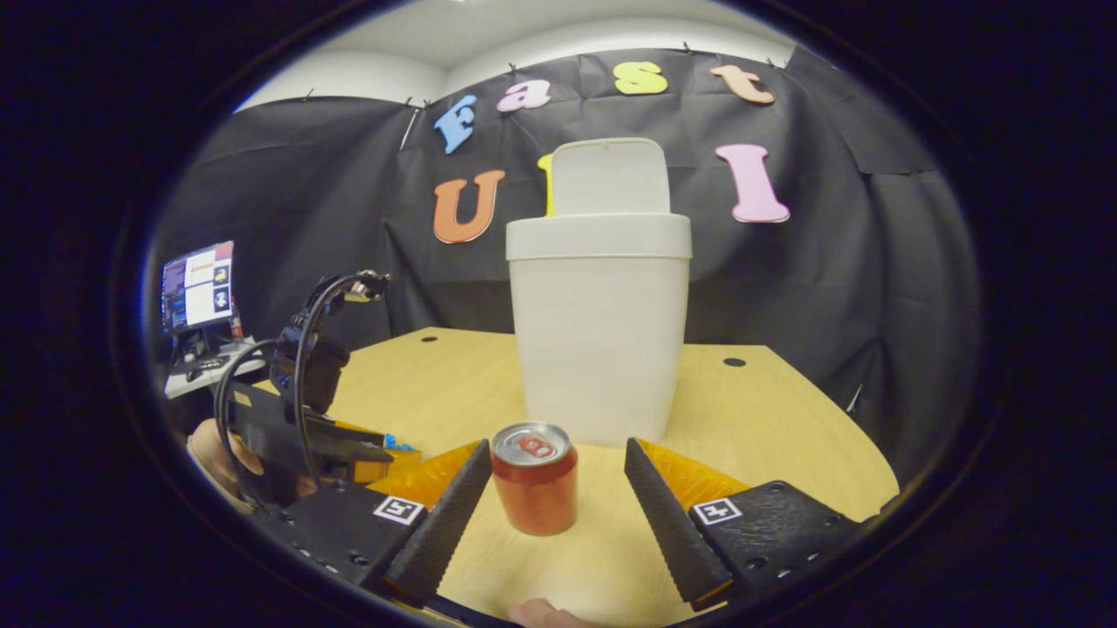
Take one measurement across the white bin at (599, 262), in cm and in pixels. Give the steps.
Real size ≈ 17.9 cm
Edge pixels: (511, 288), (686, 305)
Size in the image = √((686 - 511)² + (305 - 288)²) = 176 px
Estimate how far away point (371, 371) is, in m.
0.551
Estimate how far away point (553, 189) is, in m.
0.423
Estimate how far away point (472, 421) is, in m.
0.378
